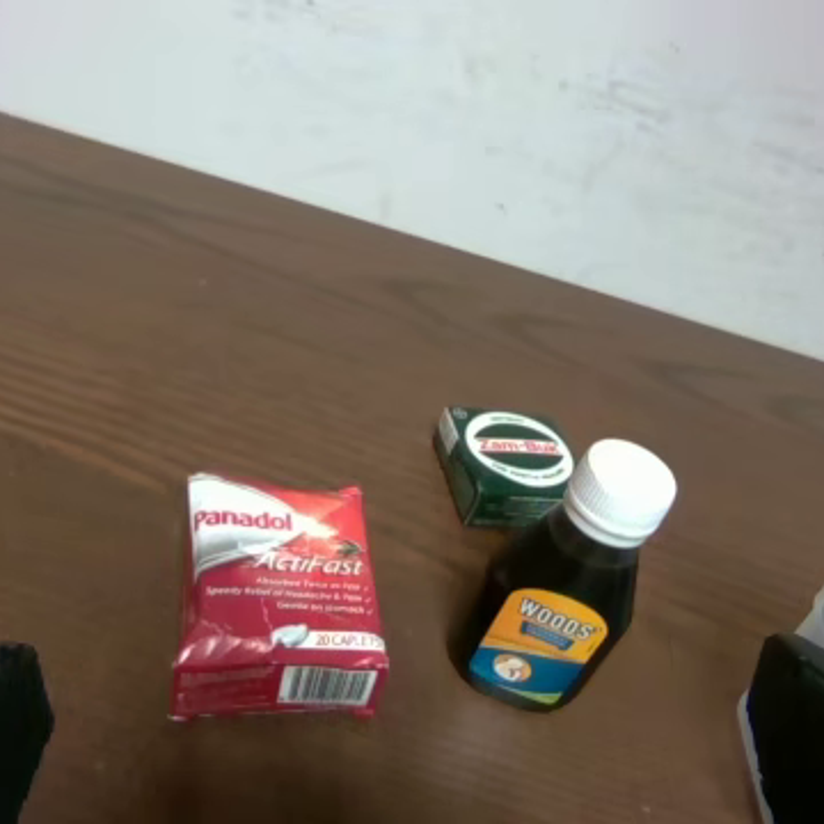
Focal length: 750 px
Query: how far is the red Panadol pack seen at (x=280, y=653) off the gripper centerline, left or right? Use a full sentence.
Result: In the left-right direction, the red Panadol pack seen at (x=280, y=653) is displaced from the claw by 3.2 cm left.
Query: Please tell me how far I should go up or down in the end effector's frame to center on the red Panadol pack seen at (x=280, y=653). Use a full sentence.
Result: In the gripper's own frame, the vertical correction needed to align with the red Panadol pack seen at (x=280, y=653) is 10.2 cm down.
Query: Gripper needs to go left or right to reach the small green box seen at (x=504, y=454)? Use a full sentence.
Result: The lateral correction needed for the small green box seen at (x=504, y=454) is to the right.
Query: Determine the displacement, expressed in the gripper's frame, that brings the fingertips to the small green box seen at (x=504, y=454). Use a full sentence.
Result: In gripper coordinates, the offset from the fingertips to the small green box seen at (x=504, y=454) is 6.0 cm right, 10.4 cm down and 24.4 cm forward.
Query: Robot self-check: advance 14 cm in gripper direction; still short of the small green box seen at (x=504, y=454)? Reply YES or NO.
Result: YES
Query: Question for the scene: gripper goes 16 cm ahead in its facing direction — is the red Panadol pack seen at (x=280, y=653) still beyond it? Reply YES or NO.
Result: NO
